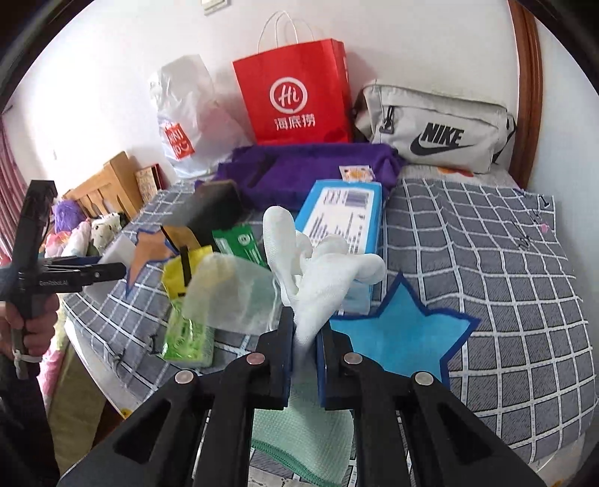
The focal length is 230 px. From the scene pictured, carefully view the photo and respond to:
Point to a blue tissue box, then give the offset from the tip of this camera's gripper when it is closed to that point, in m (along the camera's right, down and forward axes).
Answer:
(344, 225), offset (0.039, -0.066, 0.095)

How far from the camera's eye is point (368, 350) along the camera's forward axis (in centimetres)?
18.5

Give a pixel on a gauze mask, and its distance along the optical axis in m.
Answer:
(232, 296), 0.229 m

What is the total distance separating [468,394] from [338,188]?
26.2 cm

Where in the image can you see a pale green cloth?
(307, 438)

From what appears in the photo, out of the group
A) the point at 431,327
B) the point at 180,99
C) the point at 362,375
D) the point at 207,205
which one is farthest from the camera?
the point at 180,99

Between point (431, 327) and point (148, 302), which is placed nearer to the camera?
point (431, 327)

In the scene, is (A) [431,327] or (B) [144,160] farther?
(B) [144,160]

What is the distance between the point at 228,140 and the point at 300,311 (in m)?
0.51

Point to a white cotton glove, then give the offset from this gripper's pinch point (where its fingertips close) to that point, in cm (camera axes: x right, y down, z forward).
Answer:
(322, 270), offset (0.8, -2.9, -1.1)

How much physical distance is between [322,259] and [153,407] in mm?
106

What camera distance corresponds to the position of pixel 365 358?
0.08m

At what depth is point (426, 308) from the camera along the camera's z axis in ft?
0.66

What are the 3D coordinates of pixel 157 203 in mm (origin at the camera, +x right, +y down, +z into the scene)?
(-373, -132, 492)

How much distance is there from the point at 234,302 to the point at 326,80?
43.3 centimetres

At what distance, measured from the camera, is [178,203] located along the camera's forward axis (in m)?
0.47

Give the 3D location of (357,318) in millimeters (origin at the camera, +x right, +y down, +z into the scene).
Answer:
(51, 61, 211)

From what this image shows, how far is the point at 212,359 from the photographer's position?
0.671 ft

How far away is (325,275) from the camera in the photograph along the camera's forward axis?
0.11 m

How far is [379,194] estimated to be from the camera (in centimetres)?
25.6

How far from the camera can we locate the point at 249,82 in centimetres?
39.6
